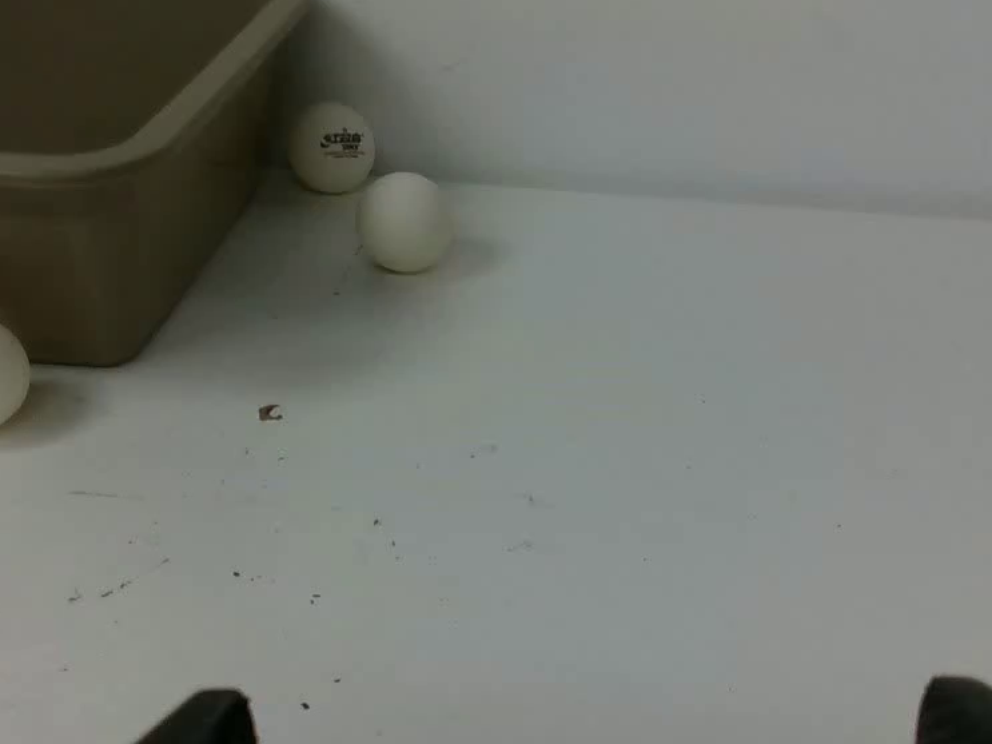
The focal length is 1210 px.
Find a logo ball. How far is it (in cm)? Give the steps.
Pixel: (331, 146)
Edges: (331, 103), (331, 194)
Size in the image = 194 - 103 = 91 px
Actual size ~ 4.0 cm
Depth = focal length * actual size / size in the image = 1210 * 4.0 / 91 = 53.2 cm
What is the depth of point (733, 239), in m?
0.546
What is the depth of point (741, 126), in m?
0.573
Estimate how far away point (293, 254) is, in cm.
52.5
